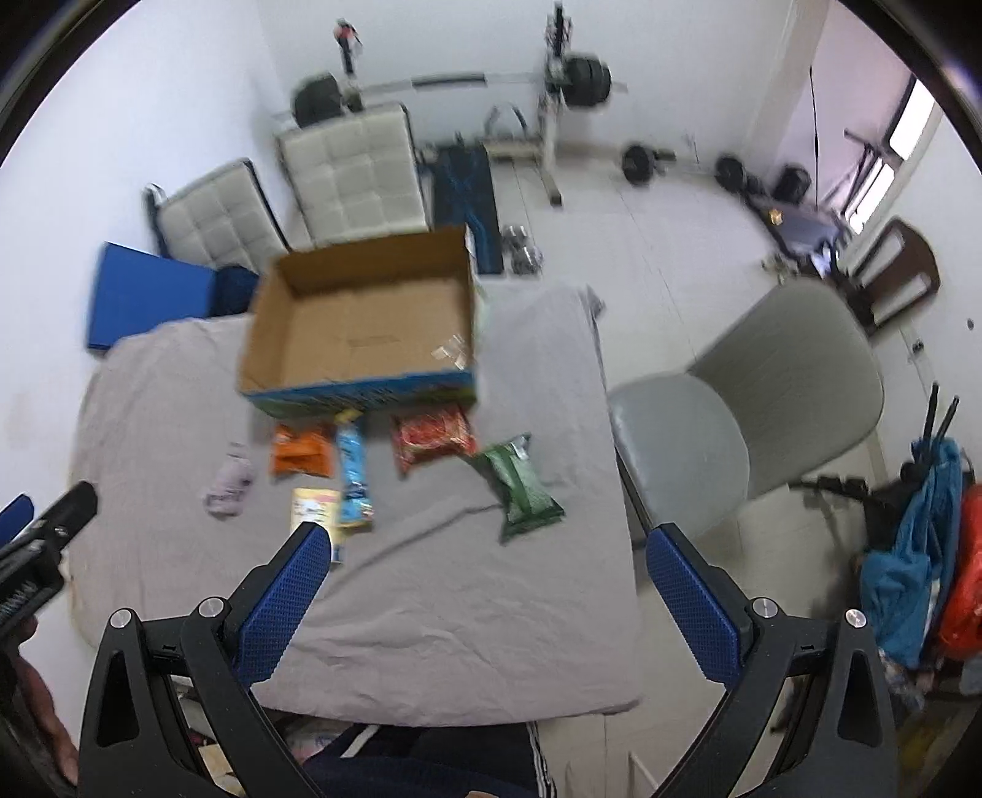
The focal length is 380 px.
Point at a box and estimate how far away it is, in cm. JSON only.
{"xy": [363, 320], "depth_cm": 58.1}
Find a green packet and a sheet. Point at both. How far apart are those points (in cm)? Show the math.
Green packet: at (519, 484), depth ≈ 45.3 cm
Sheet: at (429, 582), depth ≈ 43.9 cm
Offset across the image ≈ 16.8 cm
Depth offset = 45.3 - 43.9 = 1.4 cm
Total distance = sqrt(offset across the image^2 + depth offset^2) = sqrt(16.8^2 + 1.4^2) = 16.9 cm
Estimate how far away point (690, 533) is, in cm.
71.6
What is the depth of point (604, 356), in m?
1.36
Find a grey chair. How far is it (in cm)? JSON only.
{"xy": [736, 418], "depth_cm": 80.7}
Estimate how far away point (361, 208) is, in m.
1.02
